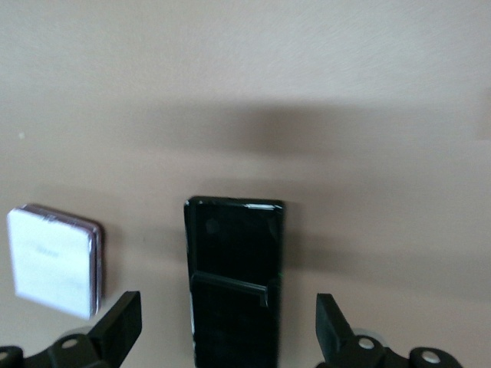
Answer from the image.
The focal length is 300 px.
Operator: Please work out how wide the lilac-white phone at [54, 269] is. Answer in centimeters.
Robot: 7.7 centimeters
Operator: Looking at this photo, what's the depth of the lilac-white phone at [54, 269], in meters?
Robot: 0.240 meters
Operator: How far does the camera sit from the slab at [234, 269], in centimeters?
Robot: 21.4 centimeters
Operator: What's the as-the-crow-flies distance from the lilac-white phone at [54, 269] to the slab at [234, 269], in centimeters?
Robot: 15.0 centimeters
